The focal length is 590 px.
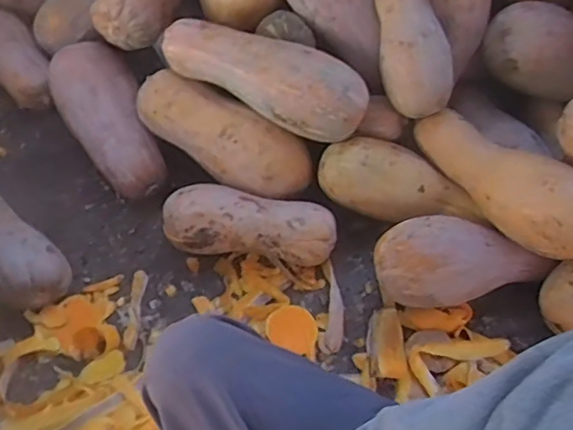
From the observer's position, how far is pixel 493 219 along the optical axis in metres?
0.972

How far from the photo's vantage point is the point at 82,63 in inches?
46.08

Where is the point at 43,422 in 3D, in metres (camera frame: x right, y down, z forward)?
(-0.368, 0.315, 0.922)

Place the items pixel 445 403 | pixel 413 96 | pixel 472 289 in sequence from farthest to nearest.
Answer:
pixel 413 96 → pixel 472 289 → pixel 445 403

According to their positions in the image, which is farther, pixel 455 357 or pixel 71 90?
pixel 71 90

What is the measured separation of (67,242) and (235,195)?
34.5 centimetres

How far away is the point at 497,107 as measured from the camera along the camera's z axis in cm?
120.3

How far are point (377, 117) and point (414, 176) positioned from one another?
0.149 meters

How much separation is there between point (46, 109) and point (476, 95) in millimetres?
901

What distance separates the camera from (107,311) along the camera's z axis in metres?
1.053

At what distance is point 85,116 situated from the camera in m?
1.148

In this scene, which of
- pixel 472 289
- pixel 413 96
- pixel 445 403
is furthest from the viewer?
pixel 413 96

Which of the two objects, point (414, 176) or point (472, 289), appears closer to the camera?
point (472, 289)

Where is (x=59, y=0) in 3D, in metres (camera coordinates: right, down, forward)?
(-0.504, -0.479, 1.357)

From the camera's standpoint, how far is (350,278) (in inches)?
42.31

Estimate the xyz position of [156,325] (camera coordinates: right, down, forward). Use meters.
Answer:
(-0.222, 0.189, 1.033)

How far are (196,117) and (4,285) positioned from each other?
42.5 cm

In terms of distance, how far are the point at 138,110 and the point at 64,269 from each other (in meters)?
0.334

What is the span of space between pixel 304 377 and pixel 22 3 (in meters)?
1.193

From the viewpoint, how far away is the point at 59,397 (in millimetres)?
937

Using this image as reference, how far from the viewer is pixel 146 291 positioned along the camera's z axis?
1.069 meters

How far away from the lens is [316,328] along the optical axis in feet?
3.345
